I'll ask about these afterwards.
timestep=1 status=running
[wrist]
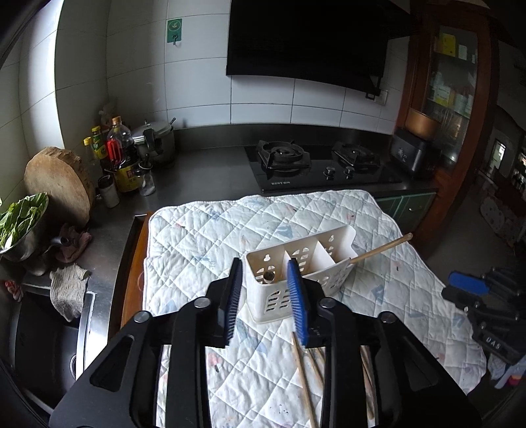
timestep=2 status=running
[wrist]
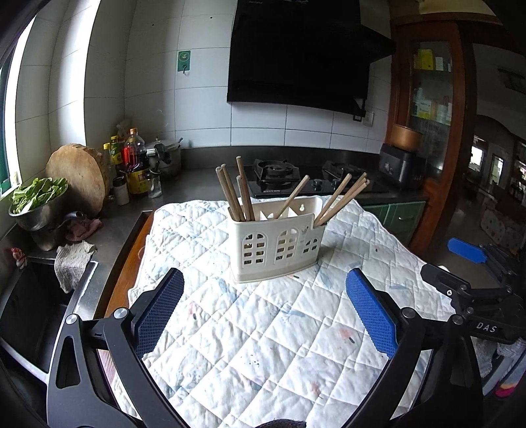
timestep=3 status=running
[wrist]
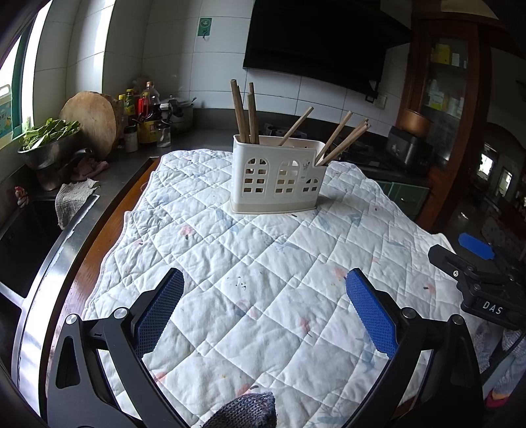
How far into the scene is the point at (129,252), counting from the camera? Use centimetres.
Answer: 27.6
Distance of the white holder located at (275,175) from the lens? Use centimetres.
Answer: 37.3
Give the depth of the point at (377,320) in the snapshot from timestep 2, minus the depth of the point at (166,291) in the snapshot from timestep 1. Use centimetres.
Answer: -29.1
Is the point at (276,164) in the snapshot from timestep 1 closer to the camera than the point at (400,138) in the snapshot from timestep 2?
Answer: Yes.
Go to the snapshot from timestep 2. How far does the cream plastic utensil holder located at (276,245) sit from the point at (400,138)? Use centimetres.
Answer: 112.5
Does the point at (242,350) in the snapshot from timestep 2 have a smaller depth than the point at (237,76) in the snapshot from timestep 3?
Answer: Yes.
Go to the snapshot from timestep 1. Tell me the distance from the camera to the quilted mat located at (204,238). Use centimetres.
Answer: 49.2
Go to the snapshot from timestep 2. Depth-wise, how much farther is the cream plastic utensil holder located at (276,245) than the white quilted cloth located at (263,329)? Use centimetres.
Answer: 6.9
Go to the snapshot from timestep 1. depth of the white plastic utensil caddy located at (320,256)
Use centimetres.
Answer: 33.7
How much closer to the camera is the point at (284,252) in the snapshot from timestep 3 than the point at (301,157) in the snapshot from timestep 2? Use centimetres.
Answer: 92.7
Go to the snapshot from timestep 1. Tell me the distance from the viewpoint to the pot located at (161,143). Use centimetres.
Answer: 74.6
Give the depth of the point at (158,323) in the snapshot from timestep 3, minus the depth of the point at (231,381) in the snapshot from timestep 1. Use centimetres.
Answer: -16.7
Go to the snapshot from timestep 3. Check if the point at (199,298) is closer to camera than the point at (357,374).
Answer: No.
